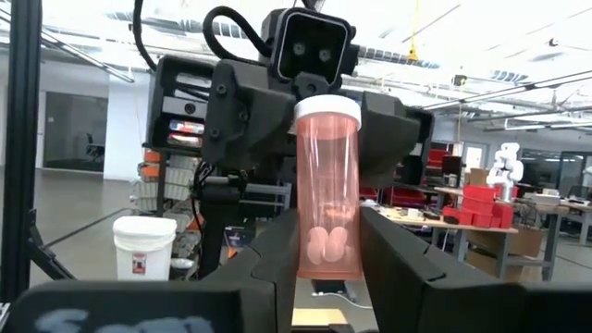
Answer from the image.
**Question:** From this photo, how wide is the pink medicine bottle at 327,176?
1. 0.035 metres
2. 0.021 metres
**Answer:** 2

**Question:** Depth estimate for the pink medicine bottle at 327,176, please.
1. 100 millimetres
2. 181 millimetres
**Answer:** 1

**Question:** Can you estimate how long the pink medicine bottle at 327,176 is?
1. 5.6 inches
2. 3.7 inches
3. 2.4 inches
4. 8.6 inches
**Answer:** 3

